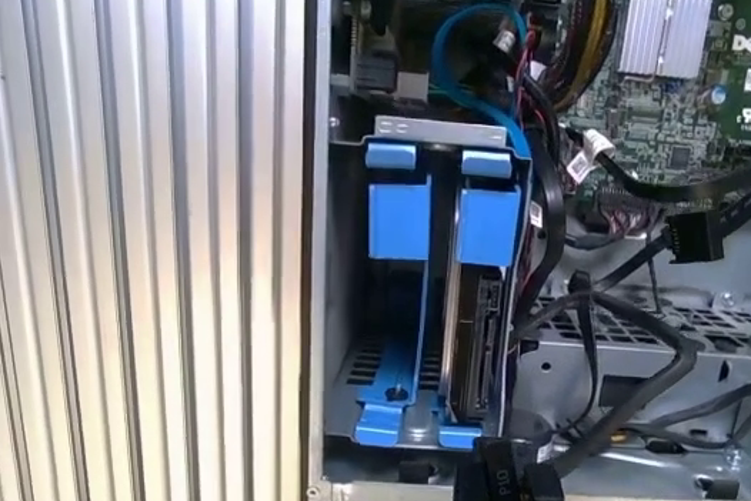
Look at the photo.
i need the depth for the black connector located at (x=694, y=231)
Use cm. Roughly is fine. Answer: 15
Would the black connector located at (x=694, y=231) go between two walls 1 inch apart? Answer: Yes.
